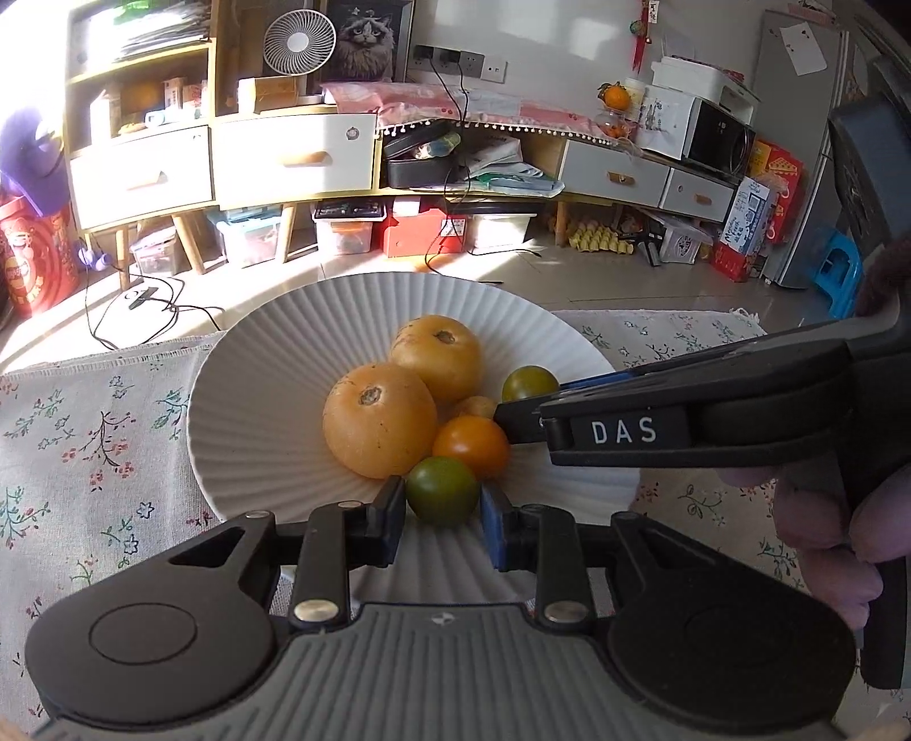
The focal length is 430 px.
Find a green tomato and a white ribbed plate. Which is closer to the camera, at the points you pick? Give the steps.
Green tomato: at (443, 489), depth ≈ 14.2 cm
White ribbed plate: at (274, 399), depth ≈ 19.1 cm
Comparison: 14.2 < 19.1
Answer: green tomato
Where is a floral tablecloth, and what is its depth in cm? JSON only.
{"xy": [86, 444], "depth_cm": 16.8}
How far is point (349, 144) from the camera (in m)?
0.843
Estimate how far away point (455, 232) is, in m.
1.109
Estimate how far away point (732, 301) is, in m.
1.301
